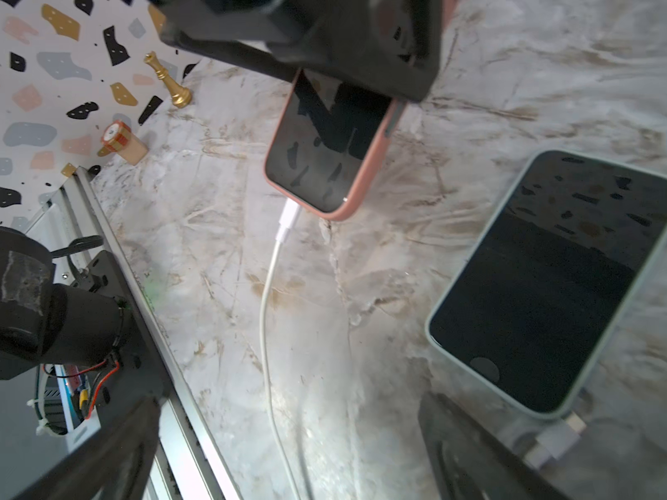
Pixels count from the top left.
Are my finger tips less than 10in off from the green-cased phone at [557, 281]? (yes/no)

Yes.

